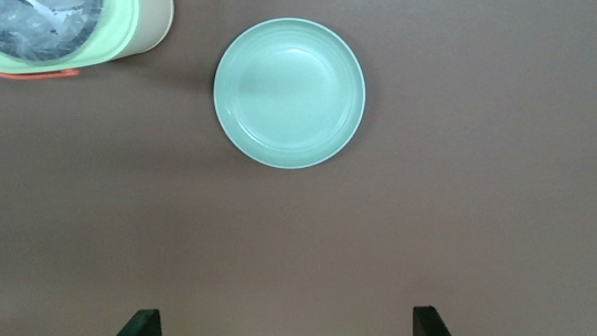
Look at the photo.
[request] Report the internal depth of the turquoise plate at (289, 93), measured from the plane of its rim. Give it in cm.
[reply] Approximately 1.4 cm.
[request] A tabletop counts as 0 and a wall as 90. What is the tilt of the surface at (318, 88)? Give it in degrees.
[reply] Approximately 2°.
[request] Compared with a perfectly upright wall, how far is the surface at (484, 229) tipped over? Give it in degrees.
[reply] Approximately 90°.
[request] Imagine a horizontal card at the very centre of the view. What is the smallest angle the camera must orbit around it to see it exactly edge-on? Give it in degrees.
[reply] Approximately 71°.
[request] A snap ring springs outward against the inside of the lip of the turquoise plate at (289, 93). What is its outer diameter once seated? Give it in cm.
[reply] Approximately 18.2 cm.
